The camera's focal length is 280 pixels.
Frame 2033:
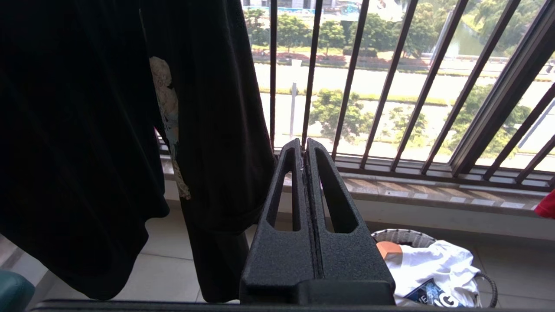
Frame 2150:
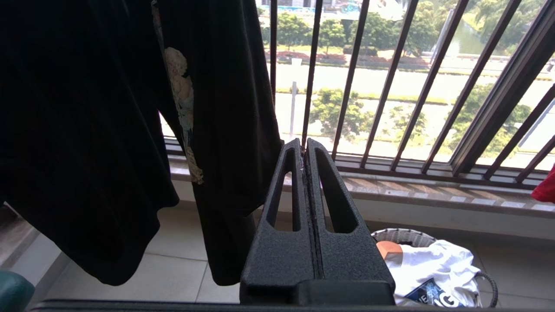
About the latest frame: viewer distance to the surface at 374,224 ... 140cm
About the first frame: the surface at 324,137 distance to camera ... 126cm
